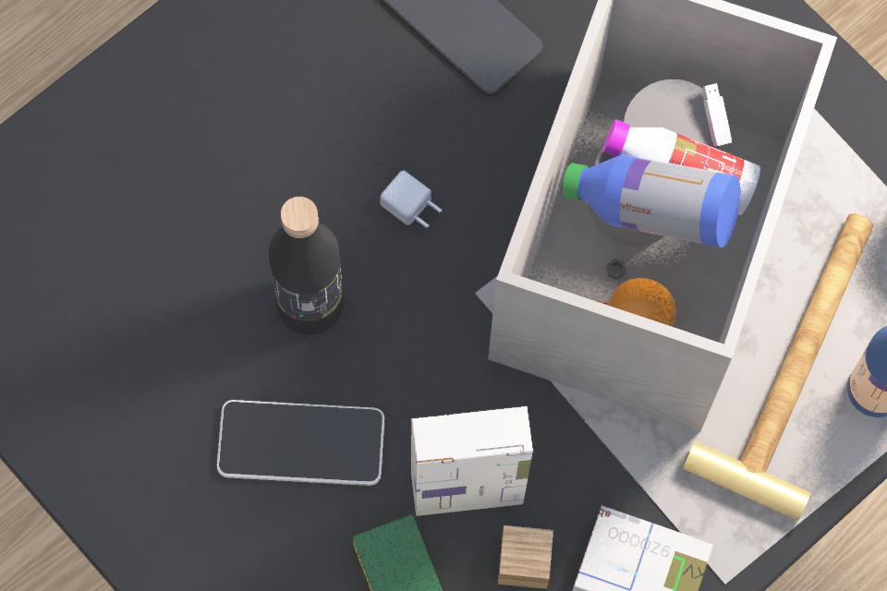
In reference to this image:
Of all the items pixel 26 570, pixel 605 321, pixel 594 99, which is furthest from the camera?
pixel 26 570

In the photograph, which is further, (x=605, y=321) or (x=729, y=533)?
(x=729, y=533)

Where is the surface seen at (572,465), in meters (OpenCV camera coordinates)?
(0.114, 0.151, 2.155)

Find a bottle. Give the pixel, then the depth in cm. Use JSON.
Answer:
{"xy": [659, 198], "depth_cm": 201.6}

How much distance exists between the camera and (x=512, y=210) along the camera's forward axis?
2.23 meters

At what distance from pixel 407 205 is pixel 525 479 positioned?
29.6 cm

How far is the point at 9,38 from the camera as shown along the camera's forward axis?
3.21m

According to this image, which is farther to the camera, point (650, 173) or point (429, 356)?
point (429, 356)

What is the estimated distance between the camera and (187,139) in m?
2.25

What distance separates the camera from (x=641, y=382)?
2094 millimetres

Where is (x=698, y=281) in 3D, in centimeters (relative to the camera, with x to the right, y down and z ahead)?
(23.1, -1.3, 220.6)

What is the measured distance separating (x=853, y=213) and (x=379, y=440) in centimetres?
47.8

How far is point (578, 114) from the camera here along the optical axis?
7.052 ft

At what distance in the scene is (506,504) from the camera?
7.010 ft

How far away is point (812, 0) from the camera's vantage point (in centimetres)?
324.5

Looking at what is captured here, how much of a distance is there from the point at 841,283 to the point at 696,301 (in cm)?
13.0

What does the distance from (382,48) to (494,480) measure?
0.46 m

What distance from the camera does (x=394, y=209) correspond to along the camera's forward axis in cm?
220.8
